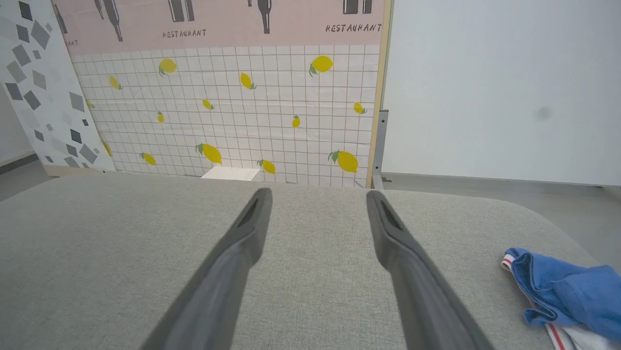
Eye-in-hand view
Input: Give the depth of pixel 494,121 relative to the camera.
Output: ~96.1 cm
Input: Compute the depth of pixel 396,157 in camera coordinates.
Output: ~110.2 cm
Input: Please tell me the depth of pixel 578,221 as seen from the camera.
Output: ~90.7 cm
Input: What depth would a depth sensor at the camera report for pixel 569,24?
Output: ~77.3 cm
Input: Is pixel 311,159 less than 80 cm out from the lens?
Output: No
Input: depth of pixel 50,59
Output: ~96.0 cm
